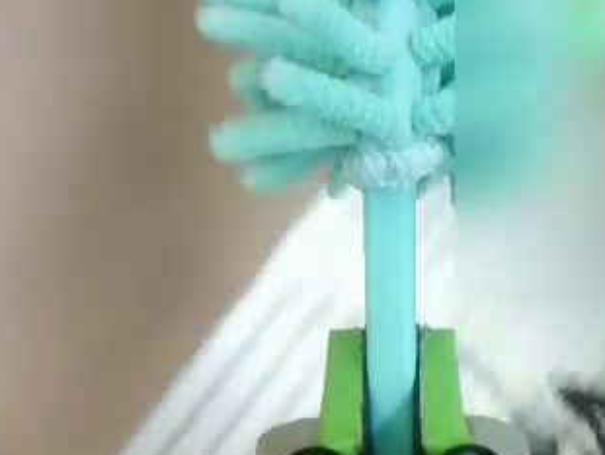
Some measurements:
Between point column 217, row 200 and point column 430, row 153, the more distant from the lens is point column 217, row 200.
Out of point column 465, row 65 and point column 537, row 407, closest to the camera is point column 465, row 65.
The range from the camera to point column 506, row 176 is 12.8 cm.
The photo places point column 403, row 170 at a depth of 12.0 cm.
The camera's distance to point column 270, row 313 comes out to 41.5 cm.
distance from point column 506, row 176 to point column 217, row 200 is roughly 28.2 cm
